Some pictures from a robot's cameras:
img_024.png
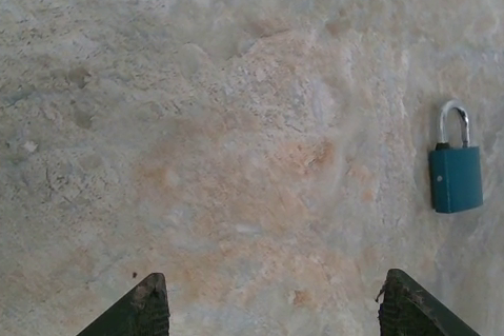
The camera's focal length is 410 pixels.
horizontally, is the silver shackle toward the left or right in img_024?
right
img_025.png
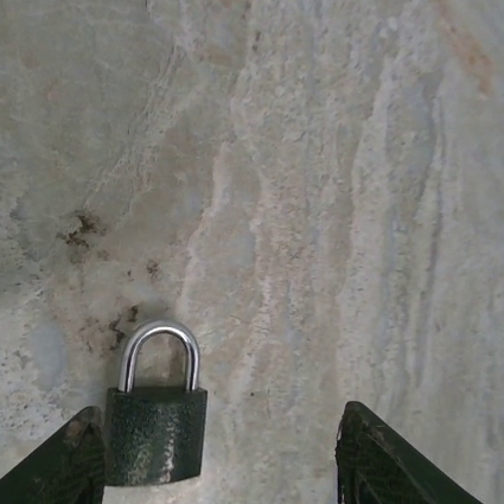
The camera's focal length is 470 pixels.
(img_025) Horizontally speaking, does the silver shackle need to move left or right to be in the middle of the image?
right
